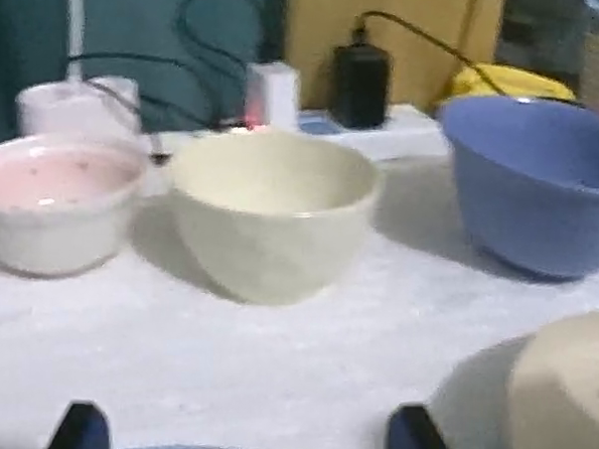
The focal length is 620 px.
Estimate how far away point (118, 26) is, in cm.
47.0
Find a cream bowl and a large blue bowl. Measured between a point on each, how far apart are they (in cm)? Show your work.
Cream bowl: pixel (265, 184), depth: about 39.5 cm
Large blue bowl: pixel (561, 189), depth: about 29.2 cm
Difference across the image: about 15.3 cm
Depth difference = 39.5 - 29.2 = 10.3 cm
Total distance = sqrt(difference across the image^2 + depth difference^2) = sqrt(15.3^2 + 10.3^2) = 18.4 cm
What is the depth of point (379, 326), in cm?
32.7
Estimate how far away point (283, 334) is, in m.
0.321
